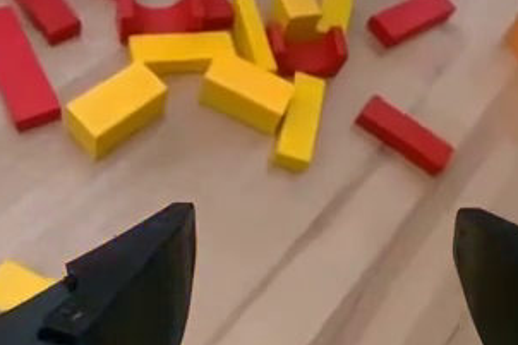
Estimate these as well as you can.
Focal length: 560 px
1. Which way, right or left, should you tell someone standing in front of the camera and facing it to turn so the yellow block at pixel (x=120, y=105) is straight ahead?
Right
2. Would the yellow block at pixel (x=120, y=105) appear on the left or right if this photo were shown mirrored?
Right
